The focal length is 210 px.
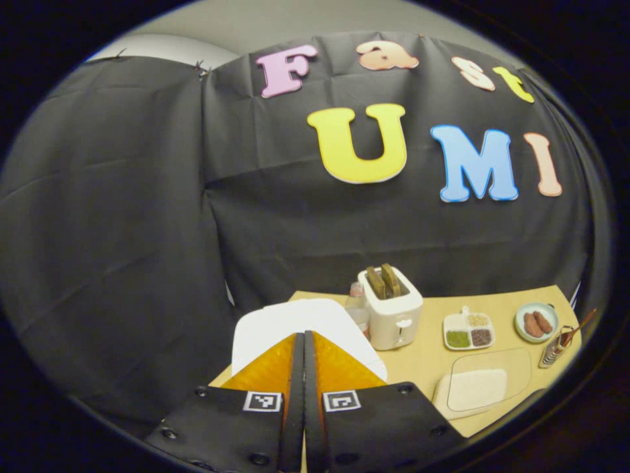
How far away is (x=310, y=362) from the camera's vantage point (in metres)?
0.10

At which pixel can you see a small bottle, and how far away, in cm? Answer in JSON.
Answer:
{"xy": [356, 309], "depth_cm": 50.4}

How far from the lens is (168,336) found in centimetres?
58.6

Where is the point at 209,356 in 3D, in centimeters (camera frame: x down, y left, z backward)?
(63.8, 48.7, -73.5)

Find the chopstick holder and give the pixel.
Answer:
(552, 348)

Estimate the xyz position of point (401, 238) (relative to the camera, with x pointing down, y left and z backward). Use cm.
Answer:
(0.6, -33.5, -75.7)

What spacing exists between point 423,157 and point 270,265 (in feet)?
2.73

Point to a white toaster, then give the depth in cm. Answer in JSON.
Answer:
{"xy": [390, 315], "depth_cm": 45.6}

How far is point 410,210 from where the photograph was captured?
71.0cm

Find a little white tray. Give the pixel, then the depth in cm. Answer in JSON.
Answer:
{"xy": [468, 329], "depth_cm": 44.9}

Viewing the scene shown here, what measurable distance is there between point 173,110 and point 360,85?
2.812 ft

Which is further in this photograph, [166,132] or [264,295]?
[264,295]

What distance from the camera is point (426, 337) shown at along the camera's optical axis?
0.49 meters

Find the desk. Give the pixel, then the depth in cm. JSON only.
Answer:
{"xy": [426, 355], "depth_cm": 42.9}

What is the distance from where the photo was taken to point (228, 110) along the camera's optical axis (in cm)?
79.4

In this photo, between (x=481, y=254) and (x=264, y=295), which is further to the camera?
(x=264, y=295)

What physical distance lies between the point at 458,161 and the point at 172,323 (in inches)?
50.57

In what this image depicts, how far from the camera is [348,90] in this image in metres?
0.62

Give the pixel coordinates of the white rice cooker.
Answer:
[289,329]

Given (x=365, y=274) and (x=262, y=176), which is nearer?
(x=365, y=274)

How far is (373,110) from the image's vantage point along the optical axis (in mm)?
616

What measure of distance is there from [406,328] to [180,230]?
89.8cm

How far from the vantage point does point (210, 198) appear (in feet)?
2.97
